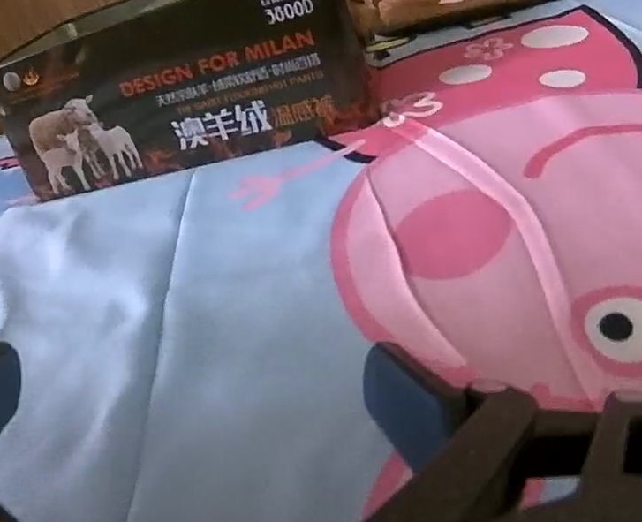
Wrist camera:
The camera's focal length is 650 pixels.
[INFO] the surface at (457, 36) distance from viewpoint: 383 millimetres.
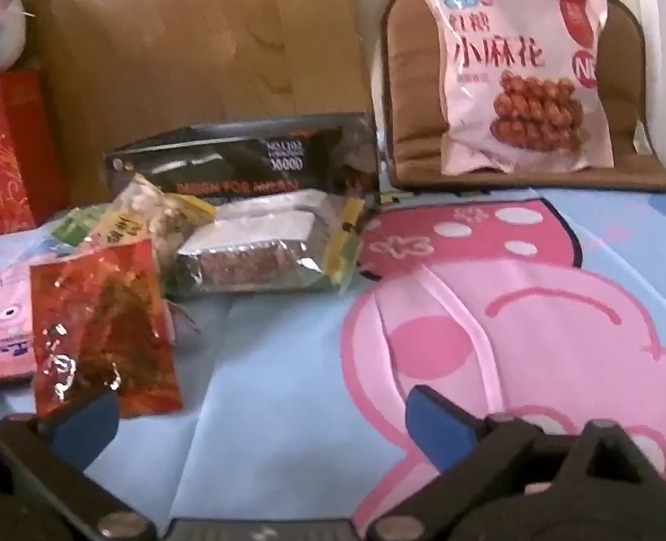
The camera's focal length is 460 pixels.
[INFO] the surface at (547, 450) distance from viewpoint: 79 millimetres.
